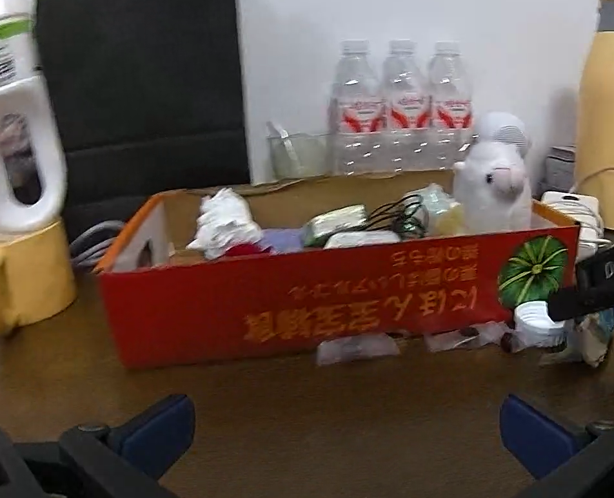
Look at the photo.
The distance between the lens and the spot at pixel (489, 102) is 25.4 inches.
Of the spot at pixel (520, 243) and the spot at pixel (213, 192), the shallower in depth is the spot at pixel (520, 243).
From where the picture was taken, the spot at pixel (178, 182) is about 20.6 inches away.
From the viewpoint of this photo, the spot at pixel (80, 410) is 10.2 inches away.
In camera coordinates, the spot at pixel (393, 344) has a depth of 11.8 inches.
